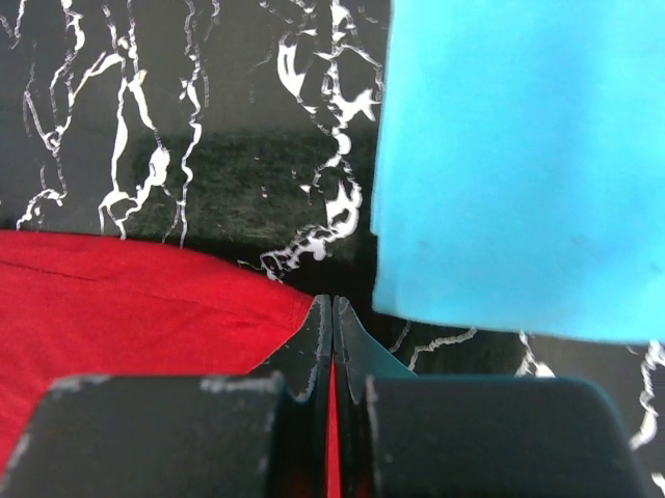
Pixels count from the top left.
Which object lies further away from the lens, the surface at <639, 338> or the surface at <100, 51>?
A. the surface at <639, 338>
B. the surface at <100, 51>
B. the surface at <100, 51>
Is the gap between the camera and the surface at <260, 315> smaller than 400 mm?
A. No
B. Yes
B. Yes
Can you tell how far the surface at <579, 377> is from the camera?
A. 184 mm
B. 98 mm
A. 184 mm
